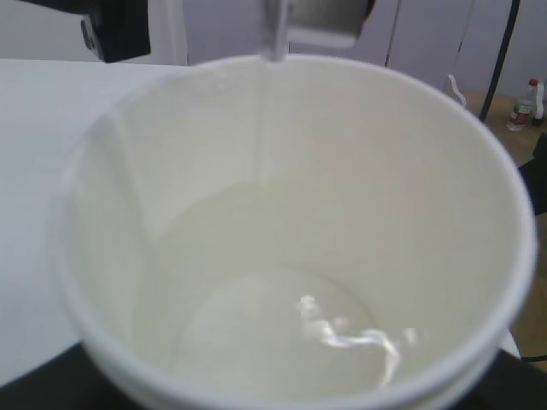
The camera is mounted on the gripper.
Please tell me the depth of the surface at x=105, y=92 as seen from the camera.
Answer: ~46.7 centimeters
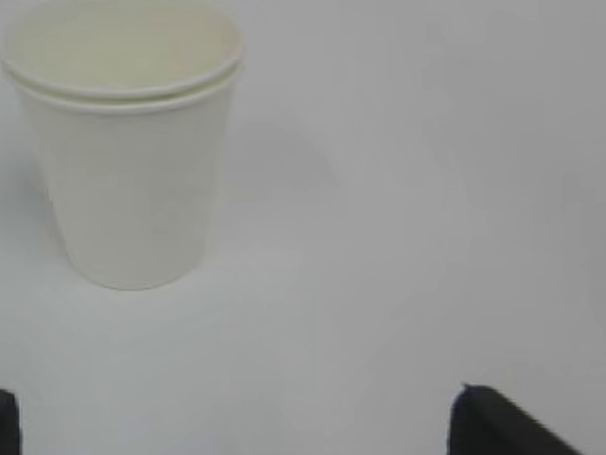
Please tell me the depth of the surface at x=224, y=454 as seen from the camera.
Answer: ~22.7 centimeters
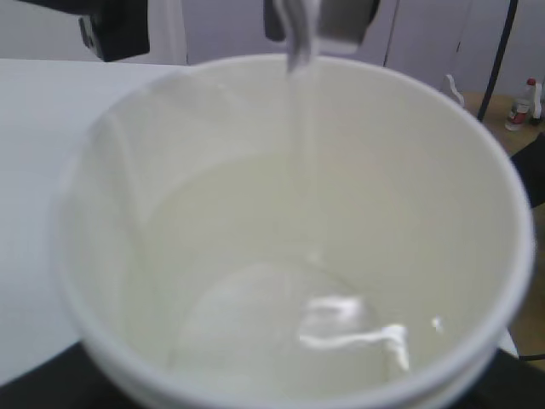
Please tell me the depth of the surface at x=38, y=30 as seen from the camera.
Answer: ~64.7 centimeters
